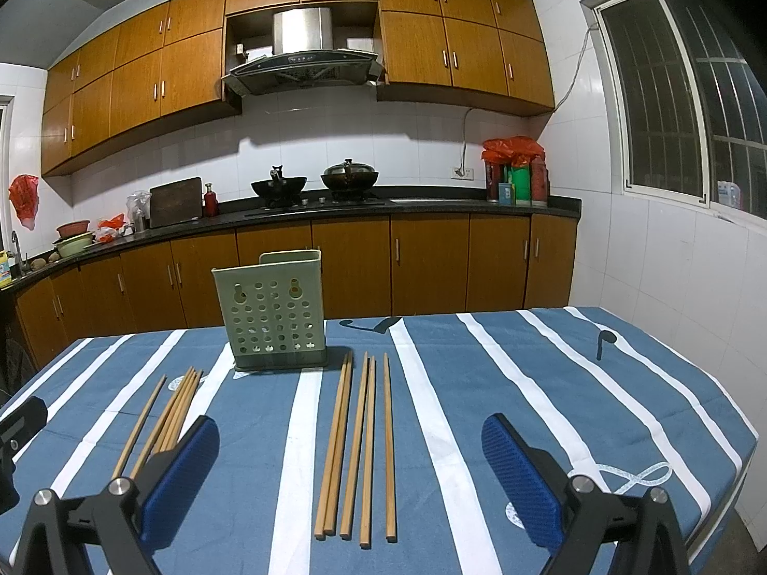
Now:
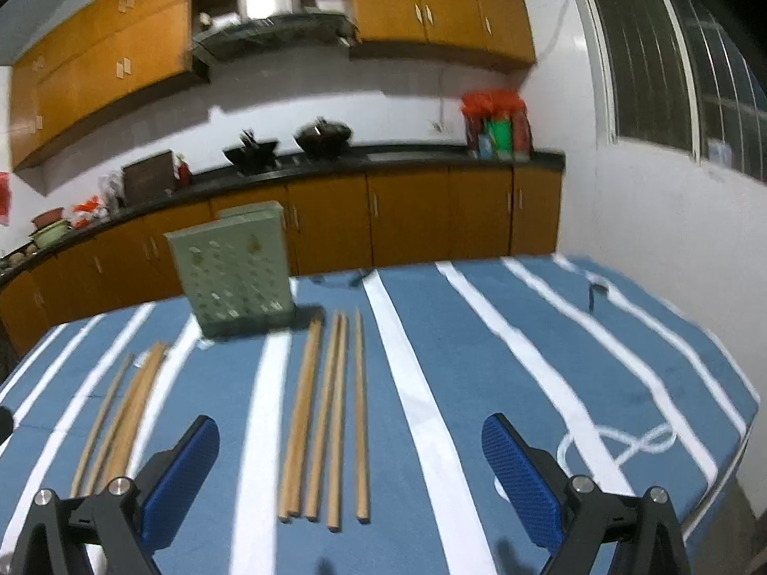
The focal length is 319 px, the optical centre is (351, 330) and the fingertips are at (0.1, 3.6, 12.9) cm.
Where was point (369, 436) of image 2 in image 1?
[396, 468]
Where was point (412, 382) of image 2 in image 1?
[435, 421]
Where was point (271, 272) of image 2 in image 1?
[308, 314]
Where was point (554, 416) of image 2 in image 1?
[560, 455]
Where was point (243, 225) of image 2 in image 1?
[286, 267]
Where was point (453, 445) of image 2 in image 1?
[470, 478]
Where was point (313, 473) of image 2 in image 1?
[346, 497]
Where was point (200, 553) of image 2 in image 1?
[242, 565]
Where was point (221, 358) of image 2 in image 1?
[255, 389]
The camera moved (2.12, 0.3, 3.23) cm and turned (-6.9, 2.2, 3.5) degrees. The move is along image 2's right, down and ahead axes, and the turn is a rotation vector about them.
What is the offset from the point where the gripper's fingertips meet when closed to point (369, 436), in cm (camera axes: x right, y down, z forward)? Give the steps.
Same point in image 1: (396, 468)
Lens distortion: too large to triangulate
Estimated depth ≈ 23.5 cm
Right of the camera ≈ 1.4 cm
Down from the camera ≈ 8.1 cm
From the fingertips = (right, down, depth) − fingertips = (1.4, 8.1, 23.5) − (0.1, 3.6, 12.9) = (1.3, 4.5, 10.6) cm
Between the fingers? no
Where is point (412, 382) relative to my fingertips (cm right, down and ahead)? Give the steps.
Same point in image 1: (435, 421)
Lens distortion: too large to triangulate
Estimated depth ≈ 28.5 cm
Right of the camera ≈ 5.6 cm
Down from the camera ≈ 4.7 cm
From the fingertips = (right, down, depth) − fingertips = (5.6, 4.7, 28.5) − (0.1, 3.6, 12.9) = (5.5, 1.1, 15.6) cm
Between the fingers? no
